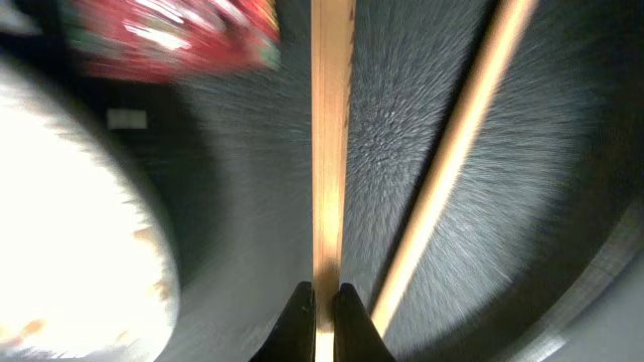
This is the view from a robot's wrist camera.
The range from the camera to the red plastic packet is 9.8 centimeters.
